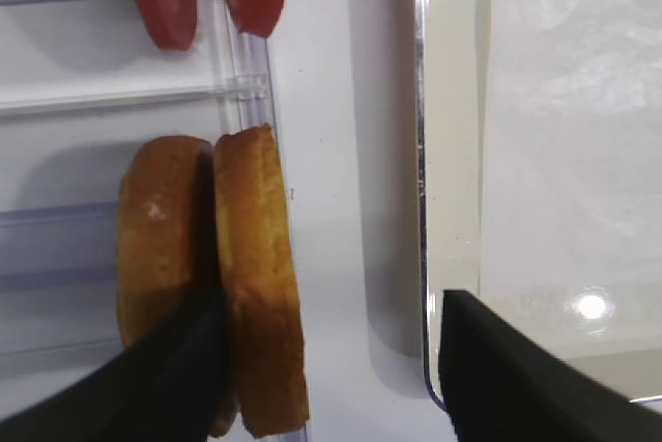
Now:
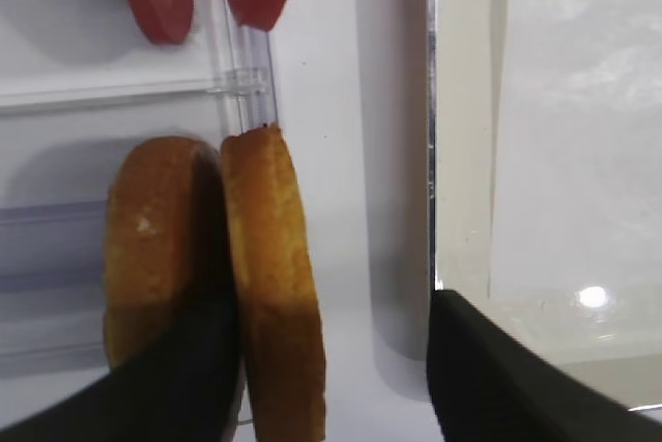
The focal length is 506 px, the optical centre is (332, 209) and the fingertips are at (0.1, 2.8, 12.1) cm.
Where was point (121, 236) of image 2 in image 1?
[133, 220]
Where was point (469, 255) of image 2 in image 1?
[460, 254]
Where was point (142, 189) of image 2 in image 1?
[152, 179]
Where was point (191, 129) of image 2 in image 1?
[193, 132]
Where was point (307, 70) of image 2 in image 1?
[304, 77]
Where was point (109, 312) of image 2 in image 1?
[120, 291]
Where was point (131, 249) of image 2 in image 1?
[142, 232]
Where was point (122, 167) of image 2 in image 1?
[133, 160]
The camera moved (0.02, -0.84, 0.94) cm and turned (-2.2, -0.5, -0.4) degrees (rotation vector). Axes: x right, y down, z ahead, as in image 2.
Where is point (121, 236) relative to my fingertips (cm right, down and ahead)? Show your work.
Same point in image 1: (133, 220)
Lens distortion: small
Corrected for the turn = (133, 220) rotated by (2.2, 0.5, 0.4) degrees = (138, 199)
Shift in y = 199 − 236 = -37 px
Pixels from centre = 199 − 209 = -10 px
Depth = (focal length × move down − pixels from centre × move ahead) ÷ shift = (506 × (-0.84) − (-10) × 0.94) ÷ (-37) = (-425.04 − (-9.4)) ÷ (-37) = -415.64 ÷ (-37) = 11.2 cm
Right of the camera = (x − centre x) × depth ÷ focal length = (121 − 332) × 11.2 ÷ 506 = -4.7 cm
Down from the camera = (y − centre y) × depth ÷ focal length = (236 − 209) × 11.2 ÷ 506 = 0.6 cm
From the fingertips = (right, down, depth) − fingertips = (-4.7, 0.6, 11.2) − (0.1, 2.8, 12.1) = (-4.8, -2.2, -0.9) cm
Would the fingertips close on that exact spot? no
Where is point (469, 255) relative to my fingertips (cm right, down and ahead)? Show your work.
Same point in image 1: (460, 254)
Lens distortion: small
Corrected for the turn = (460, 254) rotated by (2.2, 0.5, 0.4) degrees = (464, 235)
Shift in y = 235 − 255 = -20 px
Pixels from centre = 235 − 209 = 26 px
Depth = (focal length × move down − pixels from centre × move ahead) ÷ shift = (506 × (-0.84) − 26 × 0.94) ÷ (-20) = (-425.04 − 24.44) ÷ (-20) = -449.48 ÷ (-20) = 22.5 cm
Right of the camera = (x − centre x) × depth ÷ focal length = (469 − 332) × 22.5 ÷ 506 = 6.1 cm
Down from the camera = (y − centre y) × depth ÷ focal length = (255 − 209) × 22.5 ÷ 506 = 2.0 cm
From the fingertips = (right, down, depth) − fingertips = (6.1, 2.0, 22.5) − (0.1, 2.8, 12.1) = (6.0, -0.8, 10.4) cm
Would the fingertips close on that exact spot? no
